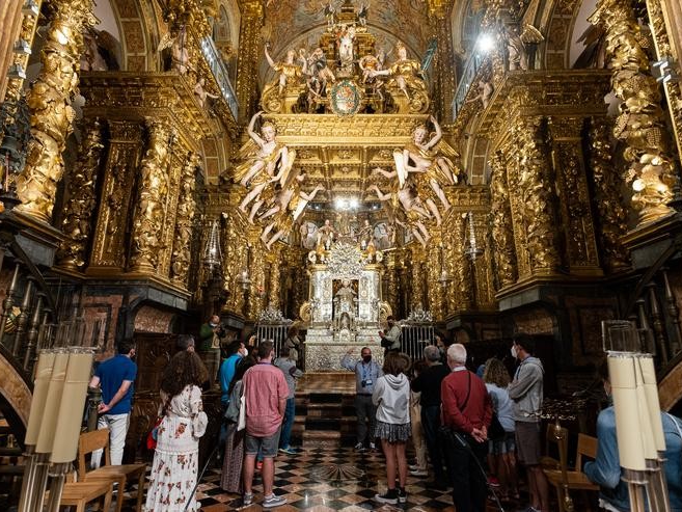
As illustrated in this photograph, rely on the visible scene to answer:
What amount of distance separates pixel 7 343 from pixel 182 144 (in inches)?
190

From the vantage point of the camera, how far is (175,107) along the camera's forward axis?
7.27m

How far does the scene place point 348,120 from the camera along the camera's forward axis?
463 inches

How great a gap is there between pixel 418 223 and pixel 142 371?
10937mm

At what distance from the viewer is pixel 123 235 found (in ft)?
21.5

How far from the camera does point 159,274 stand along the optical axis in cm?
669

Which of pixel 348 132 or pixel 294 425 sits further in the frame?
pixel 348 132

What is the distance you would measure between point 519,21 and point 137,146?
7.45 m

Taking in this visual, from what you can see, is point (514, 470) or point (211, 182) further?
point (211, 182)

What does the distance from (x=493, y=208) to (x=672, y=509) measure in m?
6.65

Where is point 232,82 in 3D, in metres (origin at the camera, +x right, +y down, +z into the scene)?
(-3.61, -5.74, 12.69)

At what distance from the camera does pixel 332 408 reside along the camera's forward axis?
7.25 m

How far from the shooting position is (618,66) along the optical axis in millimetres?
4691

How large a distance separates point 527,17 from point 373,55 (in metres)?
8.48

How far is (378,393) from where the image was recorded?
4182mm

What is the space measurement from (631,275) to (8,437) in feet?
25.1

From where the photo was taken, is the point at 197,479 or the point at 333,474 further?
the point at 333,474

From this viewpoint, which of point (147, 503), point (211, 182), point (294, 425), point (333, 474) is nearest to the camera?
point (147, 503)

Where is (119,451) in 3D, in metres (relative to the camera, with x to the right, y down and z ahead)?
(-2.28, 2.01, 3.94)

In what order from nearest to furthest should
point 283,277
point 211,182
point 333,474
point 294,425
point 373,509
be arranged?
point 373,509
point 333,474
point 294,425
point 211,182
point 283,277

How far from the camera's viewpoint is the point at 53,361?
5.11 ft

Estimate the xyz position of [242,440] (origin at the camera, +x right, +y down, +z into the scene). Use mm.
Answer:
(-1065, 1992, 4132)

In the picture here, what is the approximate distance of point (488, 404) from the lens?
320 centimetres
